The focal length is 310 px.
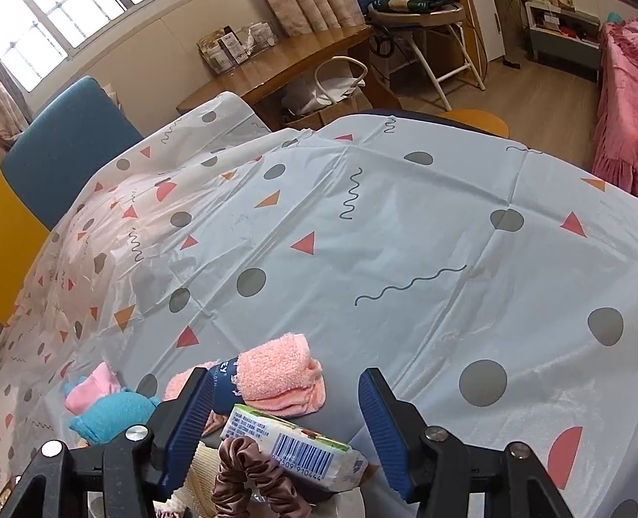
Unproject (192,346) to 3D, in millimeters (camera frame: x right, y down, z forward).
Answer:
(-119, 81, 262)

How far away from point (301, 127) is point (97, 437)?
2.682 ft

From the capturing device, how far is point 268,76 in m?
0.654

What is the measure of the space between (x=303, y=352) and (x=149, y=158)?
1.883ft

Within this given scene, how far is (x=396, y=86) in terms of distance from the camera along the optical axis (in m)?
1.461

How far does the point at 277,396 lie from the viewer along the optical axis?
0.581ft

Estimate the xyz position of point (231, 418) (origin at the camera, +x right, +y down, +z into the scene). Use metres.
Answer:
(-0.047, 0.089, 0.149)

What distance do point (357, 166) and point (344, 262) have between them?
5.03 inches

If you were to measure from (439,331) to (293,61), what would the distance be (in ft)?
2.486

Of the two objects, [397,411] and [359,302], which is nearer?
[397,411]

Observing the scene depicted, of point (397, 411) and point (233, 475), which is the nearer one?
point (397, 411)

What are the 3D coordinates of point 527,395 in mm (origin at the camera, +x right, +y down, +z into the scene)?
(132, 78, 141)

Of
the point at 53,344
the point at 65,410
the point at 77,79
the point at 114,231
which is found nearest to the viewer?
the point at 65,410

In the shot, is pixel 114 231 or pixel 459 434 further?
pixel 114 231

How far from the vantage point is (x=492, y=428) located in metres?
0.140

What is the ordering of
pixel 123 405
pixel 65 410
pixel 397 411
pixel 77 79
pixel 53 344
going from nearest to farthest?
1. pixel 397 411
2. pixel 123 405
3. pixel 65 410
4. pixel 53 344
5. pixel 77 79

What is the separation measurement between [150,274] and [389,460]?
343 mm

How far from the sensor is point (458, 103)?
1.259 metres

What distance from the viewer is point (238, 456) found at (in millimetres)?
117

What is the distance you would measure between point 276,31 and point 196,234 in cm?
110.7

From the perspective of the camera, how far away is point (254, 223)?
336 millimetres

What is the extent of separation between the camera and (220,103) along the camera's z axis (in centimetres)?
57.0

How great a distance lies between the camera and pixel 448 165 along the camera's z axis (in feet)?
0.926
